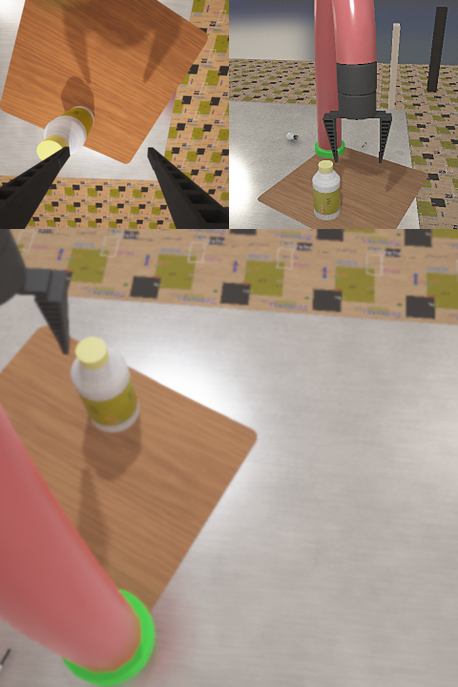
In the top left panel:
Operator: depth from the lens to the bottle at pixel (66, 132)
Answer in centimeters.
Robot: Around 14.4cm.
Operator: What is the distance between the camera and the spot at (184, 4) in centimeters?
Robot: Around 19.2cm.
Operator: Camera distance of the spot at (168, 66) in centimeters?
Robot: Around 21.7cm.
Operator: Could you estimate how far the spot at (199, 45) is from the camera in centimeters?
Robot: Around 20.8cm.
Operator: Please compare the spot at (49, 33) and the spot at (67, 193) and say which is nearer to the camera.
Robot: The spot at (49, 33).
